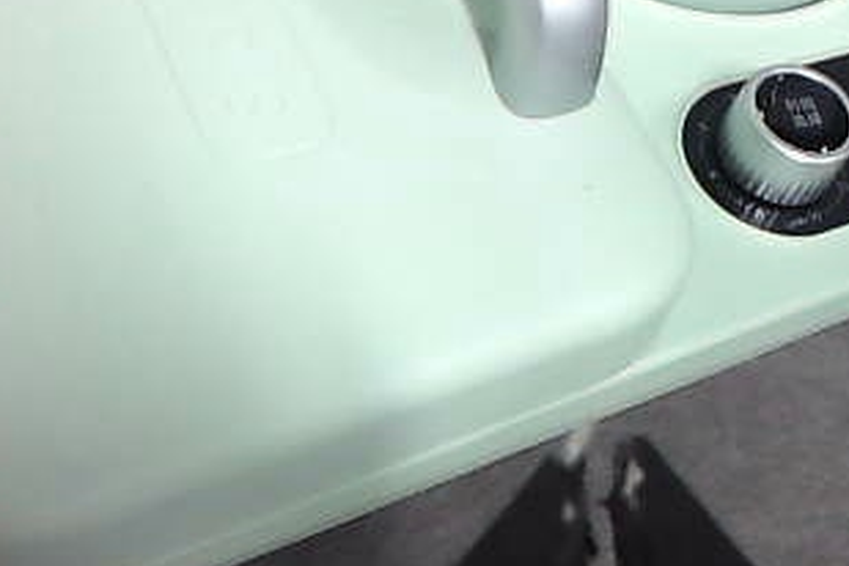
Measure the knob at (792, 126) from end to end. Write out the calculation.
Physical size ≈ 3.7 cm
Opposite edges: (750, 190), (825, 78)
Size in pixels = √((825 − 750)² + (190 − 78)²) = 135 px
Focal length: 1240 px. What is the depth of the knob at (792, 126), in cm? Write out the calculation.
Depth = focal length × physical size / size in pixels = 1240 × 3.7 / 135 = 34.0 cm
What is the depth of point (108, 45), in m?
0.260
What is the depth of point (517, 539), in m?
0.098
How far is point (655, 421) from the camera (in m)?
0.344
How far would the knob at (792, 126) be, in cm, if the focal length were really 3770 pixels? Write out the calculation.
Depth = focal length × physical size / size in pixels = 3770 × 3.7 / 135 = 103.3 cm
